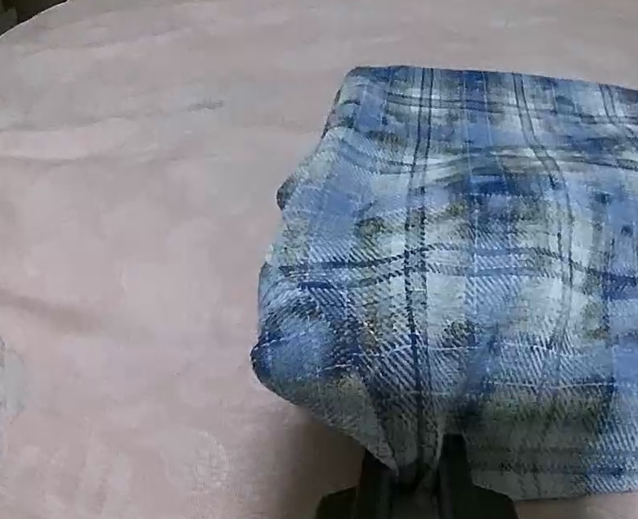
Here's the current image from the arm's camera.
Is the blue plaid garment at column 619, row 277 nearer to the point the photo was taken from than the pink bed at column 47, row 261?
yes
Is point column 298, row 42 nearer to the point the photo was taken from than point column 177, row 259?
no
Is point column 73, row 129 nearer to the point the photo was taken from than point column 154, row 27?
yes
